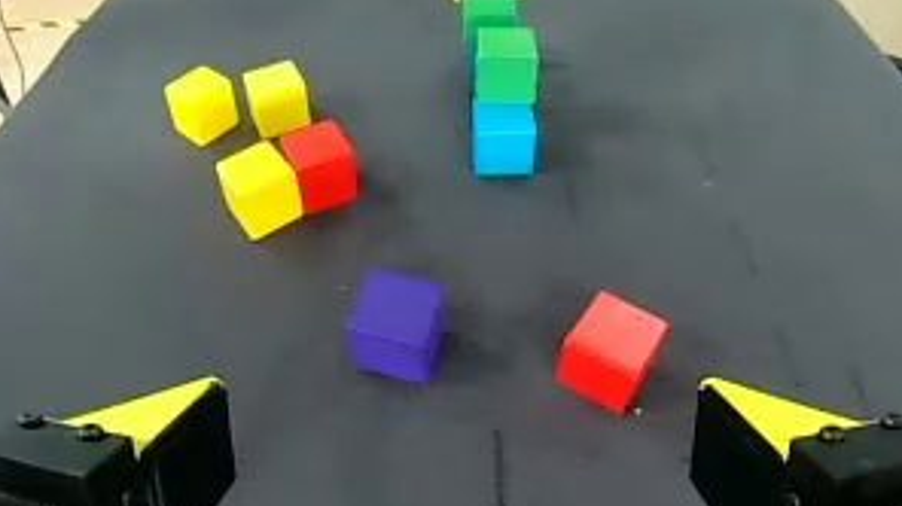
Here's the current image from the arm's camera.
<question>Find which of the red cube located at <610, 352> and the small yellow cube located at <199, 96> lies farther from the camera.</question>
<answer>the small yellow cube</answer>
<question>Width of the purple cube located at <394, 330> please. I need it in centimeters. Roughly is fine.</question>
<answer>3 centimeters</answer>
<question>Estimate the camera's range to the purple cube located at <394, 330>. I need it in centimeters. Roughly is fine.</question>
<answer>23 centimeters</answer>
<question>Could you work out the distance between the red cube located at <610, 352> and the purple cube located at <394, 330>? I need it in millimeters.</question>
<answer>78 millimeters</answer>
